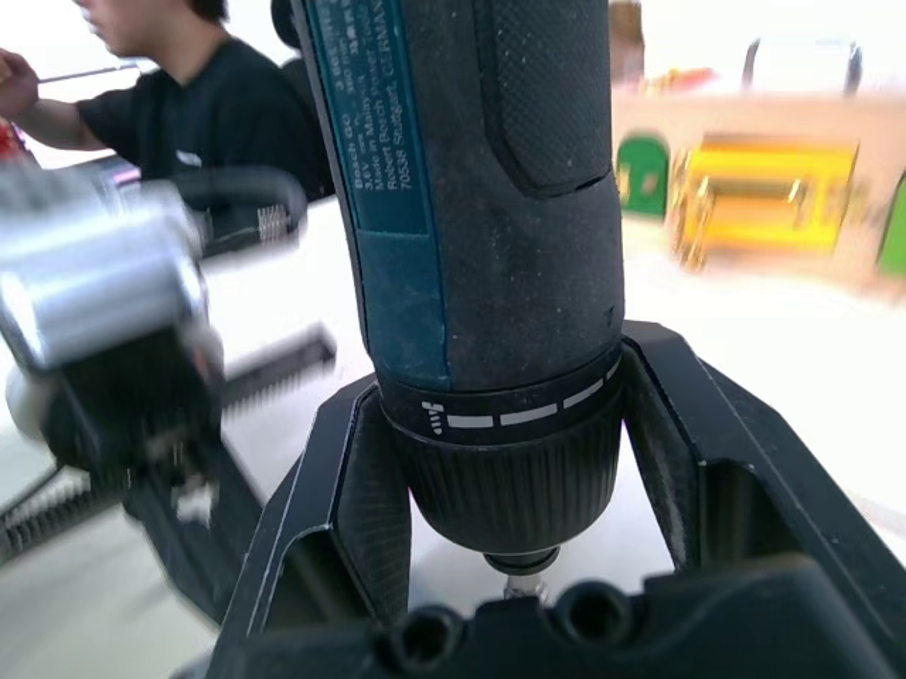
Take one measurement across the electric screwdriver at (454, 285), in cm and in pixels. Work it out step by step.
Physical size ~ 3.5 cm
Opposite edges: (358, 291), (622, 275)
Size in pixels = sqrt((622 - 358)**2 + (291 - 275)**2) = 264 px
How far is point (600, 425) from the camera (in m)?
0.078
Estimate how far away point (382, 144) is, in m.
0.062
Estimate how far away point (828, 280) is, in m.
0.344
